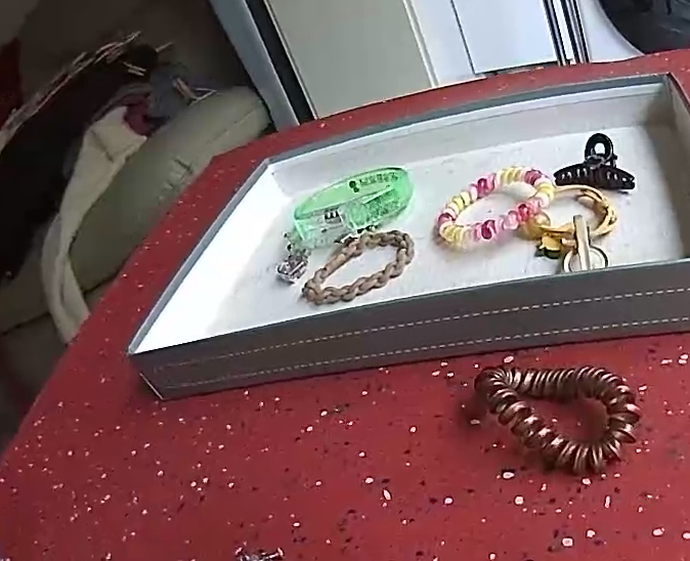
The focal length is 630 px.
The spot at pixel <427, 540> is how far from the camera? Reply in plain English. Looks like 19.5 cm.
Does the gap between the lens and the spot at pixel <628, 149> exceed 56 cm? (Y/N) N
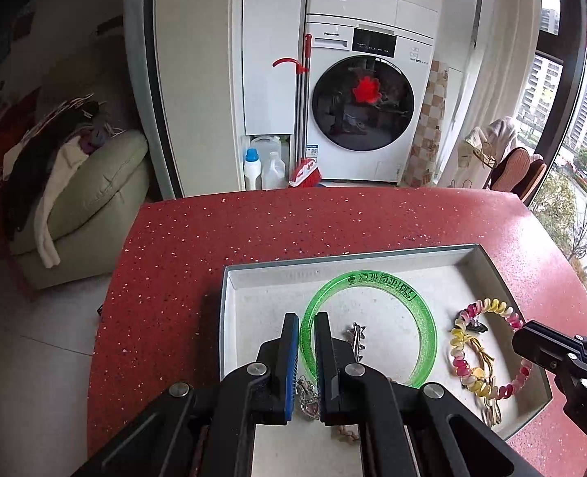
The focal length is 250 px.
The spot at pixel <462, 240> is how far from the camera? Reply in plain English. Looks like 30.1 cm.
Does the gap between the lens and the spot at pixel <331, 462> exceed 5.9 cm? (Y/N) Y
